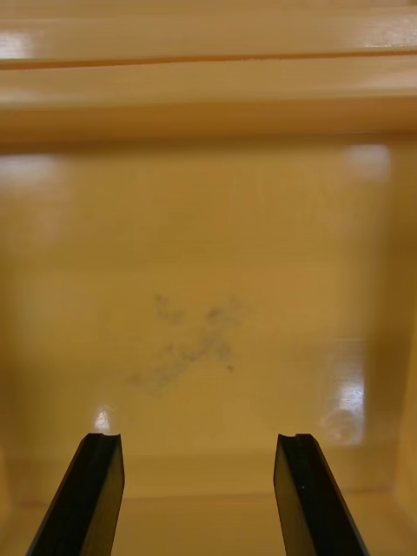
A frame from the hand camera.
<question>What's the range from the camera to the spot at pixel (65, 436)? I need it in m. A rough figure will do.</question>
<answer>0.25</answer>
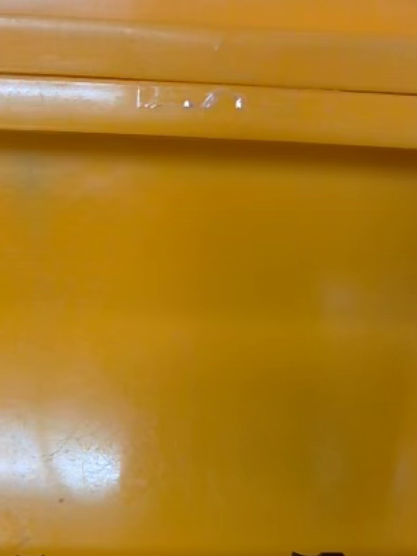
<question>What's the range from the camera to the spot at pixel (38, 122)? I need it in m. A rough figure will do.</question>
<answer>0.16</answer>
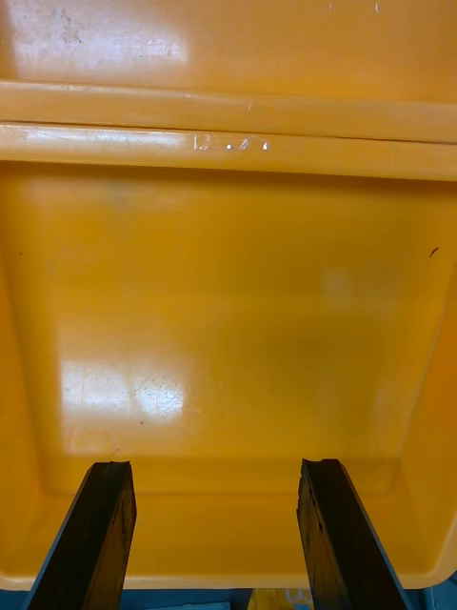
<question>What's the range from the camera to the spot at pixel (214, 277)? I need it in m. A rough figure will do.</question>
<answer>0.25</answer>
